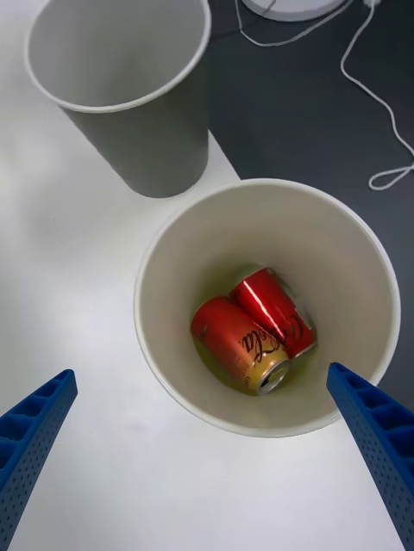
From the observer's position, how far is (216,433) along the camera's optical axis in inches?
18.28

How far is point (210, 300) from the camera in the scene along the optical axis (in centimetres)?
43.0

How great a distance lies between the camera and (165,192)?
55.4cm

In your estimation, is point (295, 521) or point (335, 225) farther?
point (295, 521)

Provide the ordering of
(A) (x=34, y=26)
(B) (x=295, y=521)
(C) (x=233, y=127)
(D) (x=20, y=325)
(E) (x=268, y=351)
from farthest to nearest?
1. (C) (x=233, y=127)
2. (D) (x=20, y=325)
3. (B) (x=295, y=521)
4. (A) (x=34, y=26)
5. (E) (x=268, y=351)

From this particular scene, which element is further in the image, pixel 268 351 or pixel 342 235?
pixel 268 351

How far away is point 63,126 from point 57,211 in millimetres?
184

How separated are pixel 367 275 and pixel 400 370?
0.857 ft

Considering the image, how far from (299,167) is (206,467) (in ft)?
1.589

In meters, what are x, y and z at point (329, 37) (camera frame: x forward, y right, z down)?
(0.647, 0.244, -0.467)

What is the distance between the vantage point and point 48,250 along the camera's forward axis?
22.57 inches

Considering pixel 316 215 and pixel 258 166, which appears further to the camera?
pixel 258 166

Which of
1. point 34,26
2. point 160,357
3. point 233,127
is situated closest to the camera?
point 160,357

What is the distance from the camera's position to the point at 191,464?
17.96 inches

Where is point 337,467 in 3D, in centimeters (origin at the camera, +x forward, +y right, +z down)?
(43.5, 17.4, 24.6)

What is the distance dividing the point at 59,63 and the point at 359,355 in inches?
18.71

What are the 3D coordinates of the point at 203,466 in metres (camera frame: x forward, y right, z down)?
(0.454, 0.001, 0.254)

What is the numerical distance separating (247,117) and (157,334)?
47.4cm

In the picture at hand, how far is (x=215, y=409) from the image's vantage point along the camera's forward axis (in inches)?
10.53

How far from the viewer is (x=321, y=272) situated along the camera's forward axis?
370mm

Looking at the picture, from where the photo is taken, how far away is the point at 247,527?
0.429 metres

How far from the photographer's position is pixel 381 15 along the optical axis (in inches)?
25.64

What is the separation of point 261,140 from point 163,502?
58.1 cm
